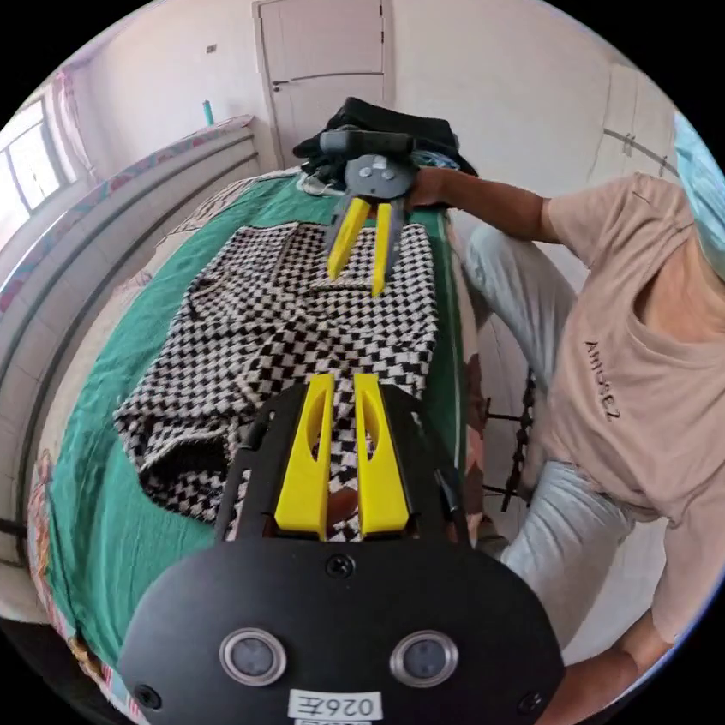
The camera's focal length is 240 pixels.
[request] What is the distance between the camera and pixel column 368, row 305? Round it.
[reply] I'd say 0.50 m.
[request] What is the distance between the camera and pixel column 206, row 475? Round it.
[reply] I'd say 0.31 m.
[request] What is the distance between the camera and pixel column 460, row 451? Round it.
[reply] I'd say 0.35 m.
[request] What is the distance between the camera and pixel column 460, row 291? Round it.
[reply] I'd say 0.56 m.
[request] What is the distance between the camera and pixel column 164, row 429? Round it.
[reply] I'd say 0.32 m.
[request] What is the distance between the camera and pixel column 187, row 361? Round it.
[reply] I'd say 0.39 m.
